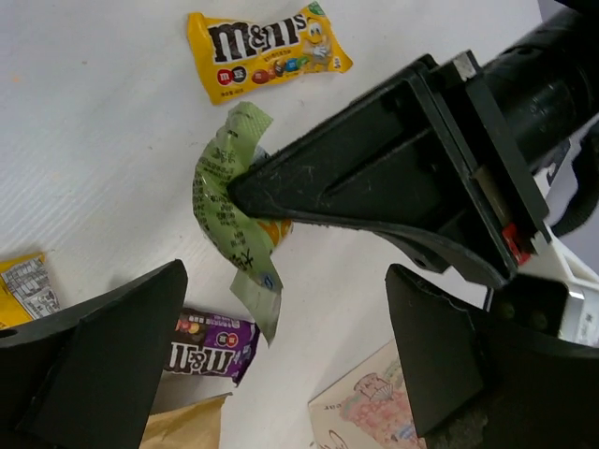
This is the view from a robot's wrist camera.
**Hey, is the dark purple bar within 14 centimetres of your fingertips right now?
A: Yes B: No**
B

